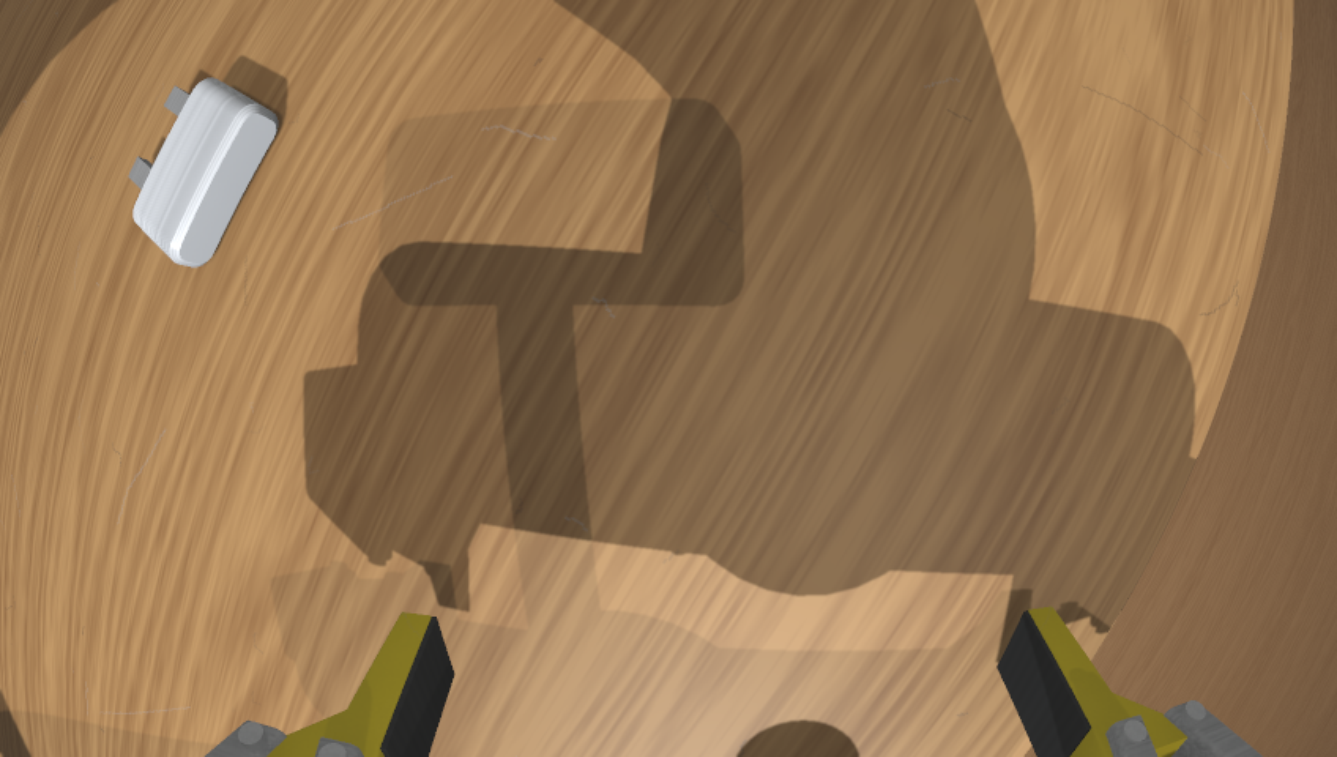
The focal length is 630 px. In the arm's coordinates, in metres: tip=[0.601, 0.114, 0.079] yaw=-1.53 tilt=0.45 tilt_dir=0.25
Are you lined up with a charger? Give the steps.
Charger: pixel (201, 169)
Where the gripper would land: (740, 641)
Offset right in the image ~ -0.123 m
Offset up in the image ~ 0.097 m
Image right, in the arm's axes = (cos(yaw), sin(yaw)) = (cos(-1.53), sin(-1.53)) = (0.041, -0.999)
Image up, in the arm's axes = (-sin(yaw), cos(yaw)) = (0.999, 0.041)
Move = offset right * image right + offset up * image up = -0.123 * (0.041, -0.999) + 0.097 * (0.999, 0.041) = (0.092, 0.127) m
Goal = tip + move = (0.601, 0.114) + (0.092, 0.127) = (0.693, 0.241) m
Length of the move = sqrt(0.092**2 + 0.127**2) = 0.157 m
Lined up (within 0.02 m)? 0.157 >= 0.02, so no
